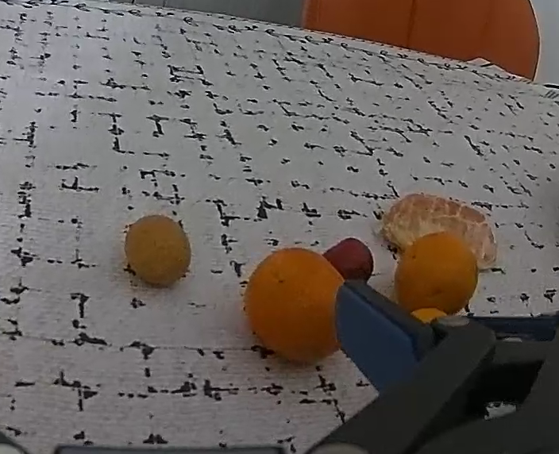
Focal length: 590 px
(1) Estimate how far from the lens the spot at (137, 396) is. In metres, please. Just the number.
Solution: 0.185
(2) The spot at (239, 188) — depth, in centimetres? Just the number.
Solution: 29.1
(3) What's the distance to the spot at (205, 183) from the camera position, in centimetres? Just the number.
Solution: 28.6
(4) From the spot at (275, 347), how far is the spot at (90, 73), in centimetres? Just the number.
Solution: 23.5
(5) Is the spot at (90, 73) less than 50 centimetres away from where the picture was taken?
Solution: Yes.
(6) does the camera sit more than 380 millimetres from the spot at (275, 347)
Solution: No.
